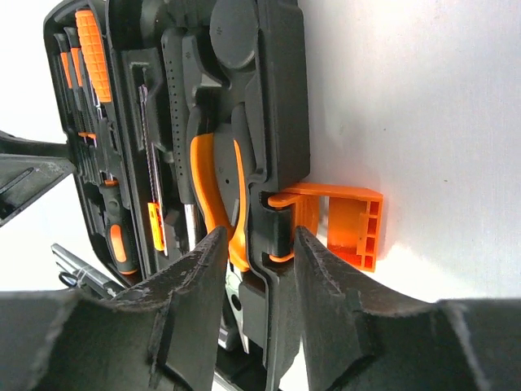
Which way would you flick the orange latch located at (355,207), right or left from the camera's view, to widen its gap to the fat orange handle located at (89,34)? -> right
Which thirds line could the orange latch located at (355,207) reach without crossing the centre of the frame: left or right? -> right
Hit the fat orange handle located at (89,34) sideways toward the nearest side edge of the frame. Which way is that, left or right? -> left
